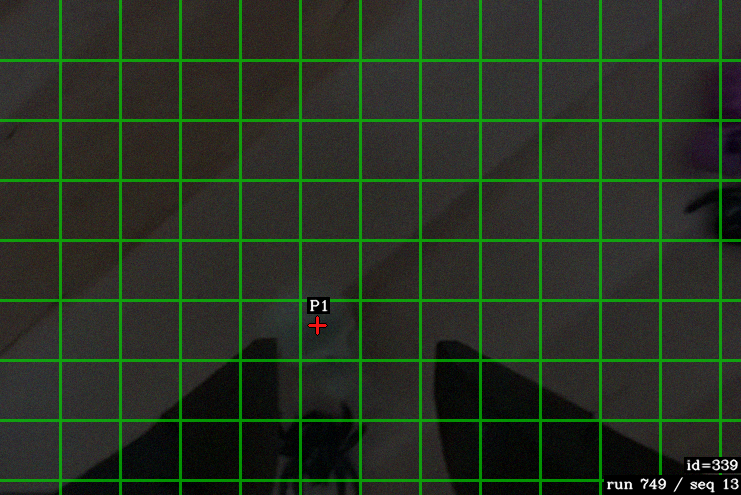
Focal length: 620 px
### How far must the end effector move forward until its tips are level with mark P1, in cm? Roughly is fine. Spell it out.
Four centimetres

